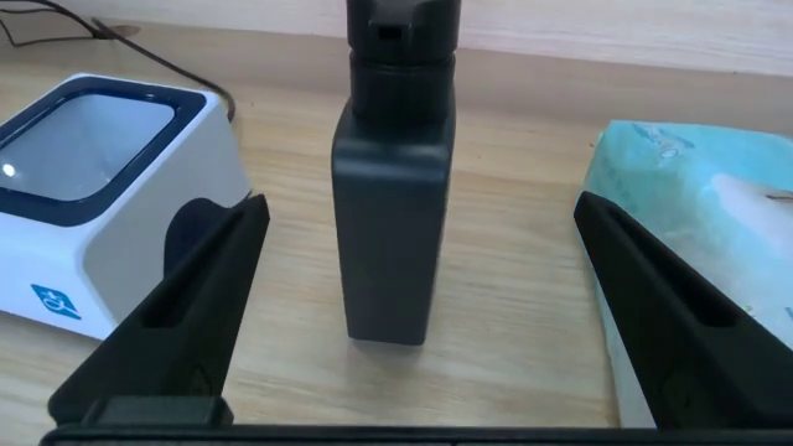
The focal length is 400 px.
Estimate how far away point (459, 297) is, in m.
0.198
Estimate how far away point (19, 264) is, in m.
0.150
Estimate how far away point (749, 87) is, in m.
0.371
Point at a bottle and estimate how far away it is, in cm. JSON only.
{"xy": [395, 212], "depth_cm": 11.3}
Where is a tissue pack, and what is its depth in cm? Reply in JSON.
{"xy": [694, 236], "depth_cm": 13.6}
